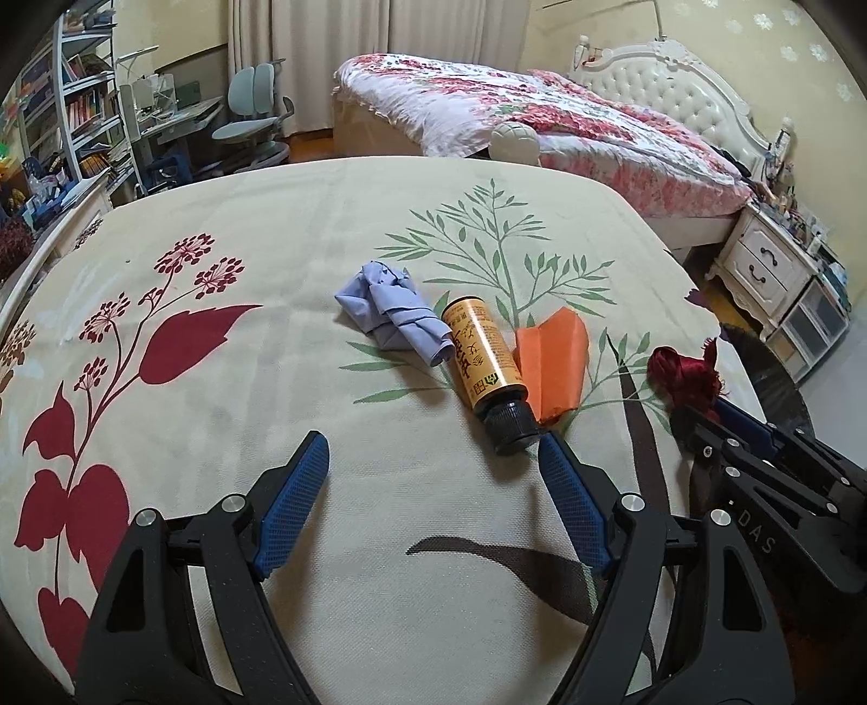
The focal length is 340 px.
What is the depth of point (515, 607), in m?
0.093
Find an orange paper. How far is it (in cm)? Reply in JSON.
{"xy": [552, 353], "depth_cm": 14.8}
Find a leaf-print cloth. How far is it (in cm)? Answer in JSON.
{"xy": [434, 581], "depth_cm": 9.9}
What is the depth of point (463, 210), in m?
0.256
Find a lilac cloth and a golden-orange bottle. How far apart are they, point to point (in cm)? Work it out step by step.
Lilac cloth: at (383, 302), depth ≈ 15.3 cm
Golden-orange bottle: at (489, 373), depth ≈ 13.1 cm
Difference in the image plane ≈ 5.5 cm
Depth difference = 15.3 - 13.1 = 2.2 cm
Straight-line distance = √(difference in the image plane² + depth difference²) = √(5.5² + 2.2²) = 5.9 cm
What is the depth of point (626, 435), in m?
0.141
